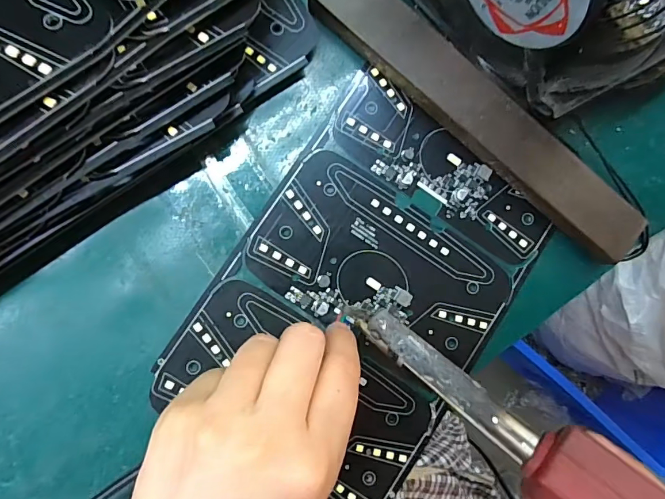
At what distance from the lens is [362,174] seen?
0.227 m

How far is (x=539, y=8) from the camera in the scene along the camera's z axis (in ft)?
0.572

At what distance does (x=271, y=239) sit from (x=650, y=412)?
3.219 feet

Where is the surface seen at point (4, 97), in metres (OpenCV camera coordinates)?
(-0.116, -0.054, 0.158)

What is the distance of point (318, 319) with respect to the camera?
224 mm

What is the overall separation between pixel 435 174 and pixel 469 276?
0.189 ft

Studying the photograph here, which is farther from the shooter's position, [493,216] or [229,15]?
[493,216]

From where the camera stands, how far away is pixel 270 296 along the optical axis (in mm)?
221

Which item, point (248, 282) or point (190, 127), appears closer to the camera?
point (190, 127)

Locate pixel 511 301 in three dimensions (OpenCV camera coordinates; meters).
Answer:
(0.097, 0.028, 0.231)

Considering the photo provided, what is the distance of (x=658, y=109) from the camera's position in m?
0.241

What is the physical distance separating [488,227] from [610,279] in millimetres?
455

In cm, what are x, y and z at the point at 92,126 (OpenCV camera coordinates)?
(-9.5, -4.9, 17.5)

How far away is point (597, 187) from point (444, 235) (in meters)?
0.083

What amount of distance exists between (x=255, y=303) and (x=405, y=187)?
98mm

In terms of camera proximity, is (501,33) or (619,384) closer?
(501,33)

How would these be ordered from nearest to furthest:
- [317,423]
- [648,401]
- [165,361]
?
[317,423]
[165,361]
[648,401]

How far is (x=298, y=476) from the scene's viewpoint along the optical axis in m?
0.145

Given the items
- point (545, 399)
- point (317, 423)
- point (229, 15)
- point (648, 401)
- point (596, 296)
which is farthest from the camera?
point (545, 399)

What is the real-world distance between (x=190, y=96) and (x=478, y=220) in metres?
0.156

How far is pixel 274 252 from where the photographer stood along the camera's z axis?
0.728 ft

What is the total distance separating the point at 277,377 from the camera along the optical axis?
0.163 m

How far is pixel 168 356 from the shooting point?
216mm
